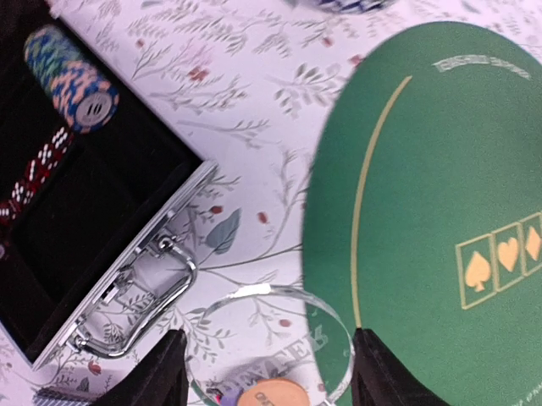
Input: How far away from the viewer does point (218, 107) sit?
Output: 197 mm
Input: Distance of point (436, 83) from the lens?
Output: 210 mm
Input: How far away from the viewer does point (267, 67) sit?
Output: 203 mm
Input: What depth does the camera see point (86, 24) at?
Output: 200 mm
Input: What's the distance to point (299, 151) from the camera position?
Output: 196 mm
